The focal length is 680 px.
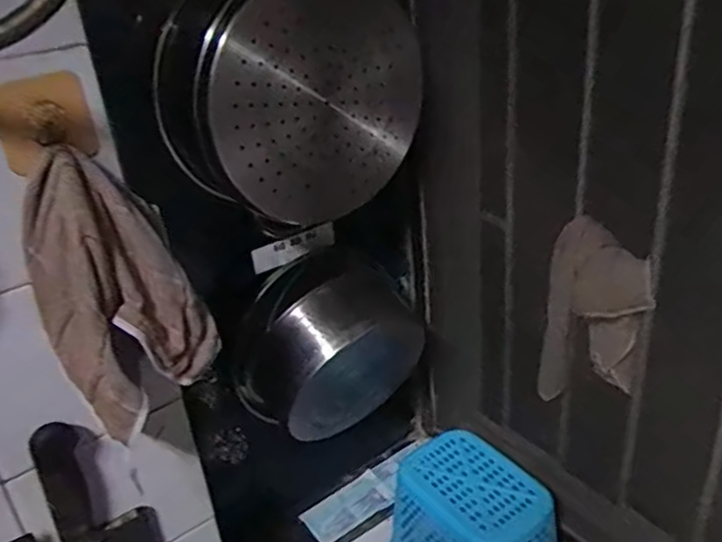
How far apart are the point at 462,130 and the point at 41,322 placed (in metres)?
0.53

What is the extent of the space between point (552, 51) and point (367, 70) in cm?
26.3

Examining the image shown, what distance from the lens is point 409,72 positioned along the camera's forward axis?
65.1cm

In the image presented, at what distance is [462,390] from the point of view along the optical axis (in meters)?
0.99

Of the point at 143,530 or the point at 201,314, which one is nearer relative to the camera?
the point at 201,314

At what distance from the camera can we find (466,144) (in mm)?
836

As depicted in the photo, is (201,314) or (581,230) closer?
(201,314)

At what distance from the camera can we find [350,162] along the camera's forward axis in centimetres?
66.1

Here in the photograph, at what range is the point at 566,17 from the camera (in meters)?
0.76

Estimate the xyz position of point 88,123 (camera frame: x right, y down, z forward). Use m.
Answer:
(-0.190, -0.102, 0.476)

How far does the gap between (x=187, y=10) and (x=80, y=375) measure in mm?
335

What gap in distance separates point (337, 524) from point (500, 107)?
57.5cm

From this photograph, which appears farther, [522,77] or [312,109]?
[522,77]

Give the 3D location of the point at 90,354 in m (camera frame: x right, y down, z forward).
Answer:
(-0.194, 0.060, 0.489)

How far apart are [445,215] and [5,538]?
1.977 feet

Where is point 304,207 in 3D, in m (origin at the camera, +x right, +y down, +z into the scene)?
(-0.055, -0.062, 0.660)

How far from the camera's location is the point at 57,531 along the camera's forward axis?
0.57 m

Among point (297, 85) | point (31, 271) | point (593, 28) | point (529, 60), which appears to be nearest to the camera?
point (31, 271)

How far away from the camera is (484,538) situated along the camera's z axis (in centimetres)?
72.5

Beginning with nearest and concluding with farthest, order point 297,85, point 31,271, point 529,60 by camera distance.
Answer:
point 31,271, point 297,85, point 529,60

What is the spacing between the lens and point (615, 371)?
84.8 cm

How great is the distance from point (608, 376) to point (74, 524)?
62.4cm

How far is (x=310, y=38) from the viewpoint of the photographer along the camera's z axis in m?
0.58
